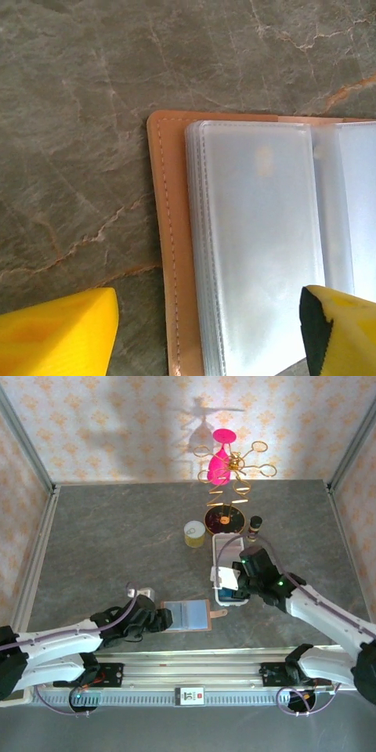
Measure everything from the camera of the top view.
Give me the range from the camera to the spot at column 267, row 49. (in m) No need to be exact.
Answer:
0.13
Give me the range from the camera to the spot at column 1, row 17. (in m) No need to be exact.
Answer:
0.09
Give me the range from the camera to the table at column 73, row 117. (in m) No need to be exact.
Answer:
0.10
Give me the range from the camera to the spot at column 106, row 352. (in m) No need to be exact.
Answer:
0.09
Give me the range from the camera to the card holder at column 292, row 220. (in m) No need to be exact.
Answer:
0.12
